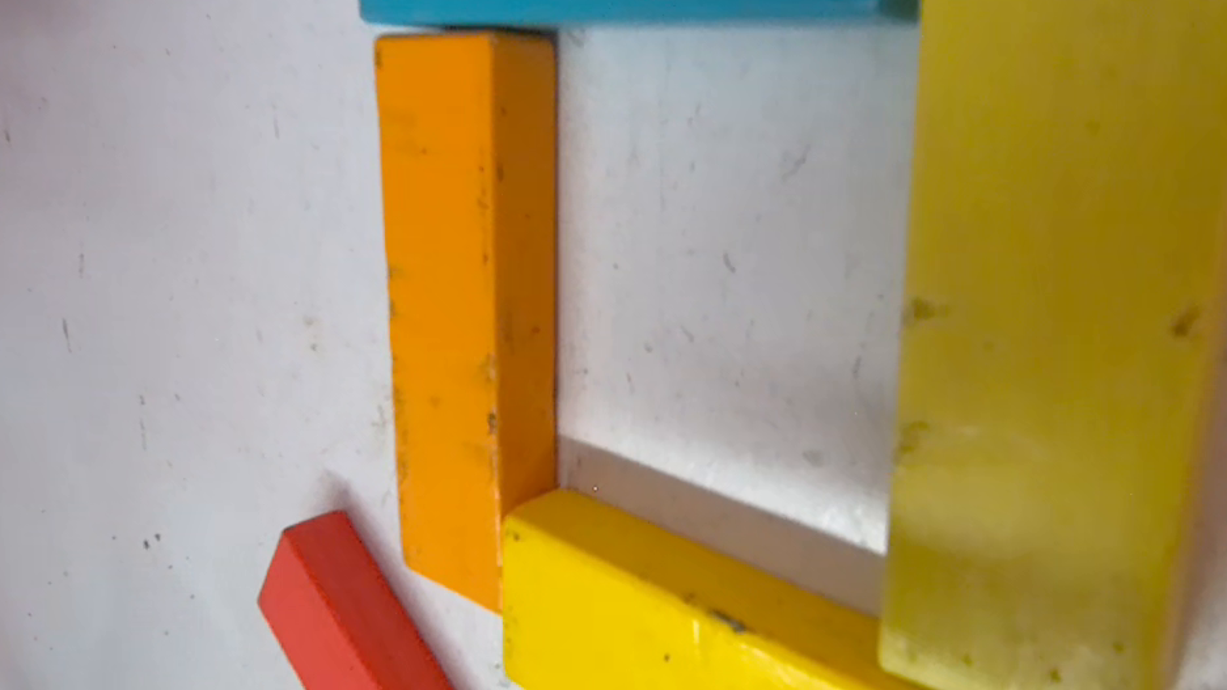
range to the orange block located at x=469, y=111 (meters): 0.133
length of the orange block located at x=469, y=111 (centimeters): 8.8
